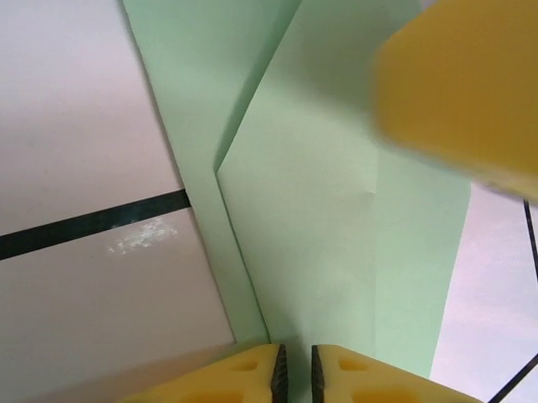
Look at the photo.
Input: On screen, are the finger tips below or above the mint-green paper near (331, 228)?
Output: below
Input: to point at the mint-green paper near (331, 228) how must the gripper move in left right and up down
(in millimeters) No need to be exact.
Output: 9 mm right; 22 mm up
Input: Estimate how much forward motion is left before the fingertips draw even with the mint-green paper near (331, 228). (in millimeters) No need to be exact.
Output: 24 mm
